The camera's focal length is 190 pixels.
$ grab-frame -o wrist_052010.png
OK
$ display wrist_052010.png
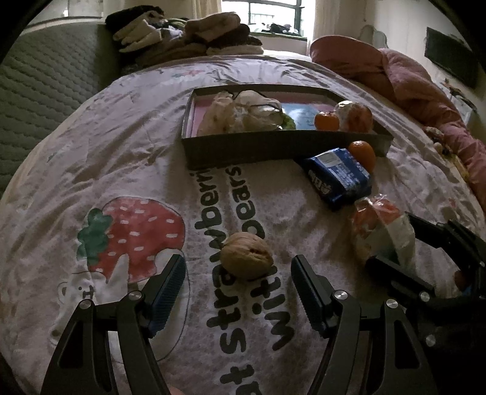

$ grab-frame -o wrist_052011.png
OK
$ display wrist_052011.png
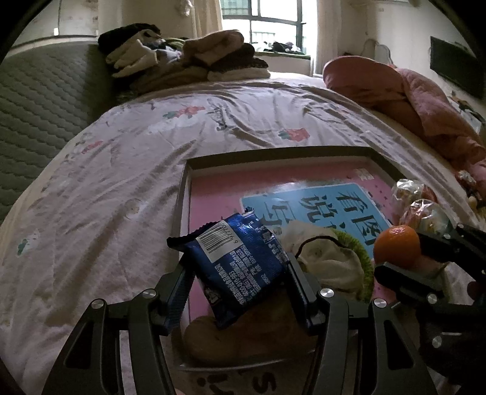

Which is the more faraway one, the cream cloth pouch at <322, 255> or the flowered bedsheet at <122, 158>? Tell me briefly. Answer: Probably the flowered bedsheet.
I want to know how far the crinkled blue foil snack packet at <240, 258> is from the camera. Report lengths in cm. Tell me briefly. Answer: Estimated at 10.0 cm.
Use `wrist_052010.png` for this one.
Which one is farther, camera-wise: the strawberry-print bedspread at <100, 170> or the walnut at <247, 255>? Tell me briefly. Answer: The strawberry-print bedspread, I'd say.
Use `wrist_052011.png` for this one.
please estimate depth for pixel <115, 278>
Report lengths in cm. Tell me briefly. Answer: Estimated at 14.2 cm.
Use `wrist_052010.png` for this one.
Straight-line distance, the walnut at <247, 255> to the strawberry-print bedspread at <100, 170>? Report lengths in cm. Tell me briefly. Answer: About 22.8 cm apart.
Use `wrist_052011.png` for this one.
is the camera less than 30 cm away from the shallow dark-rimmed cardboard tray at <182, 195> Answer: yes
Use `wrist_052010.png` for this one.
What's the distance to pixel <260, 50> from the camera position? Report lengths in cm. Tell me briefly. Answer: It's about 92.8 cm away.
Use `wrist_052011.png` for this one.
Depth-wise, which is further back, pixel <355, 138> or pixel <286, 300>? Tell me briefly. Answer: Pixel <355, 138> is further away.
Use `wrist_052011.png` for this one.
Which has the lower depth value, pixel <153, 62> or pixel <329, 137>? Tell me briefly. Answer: pixel <329, 137>
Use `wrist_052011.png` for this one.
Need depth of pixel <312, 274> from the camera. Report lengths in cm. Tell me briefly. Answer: The depth is 9.0 cm.
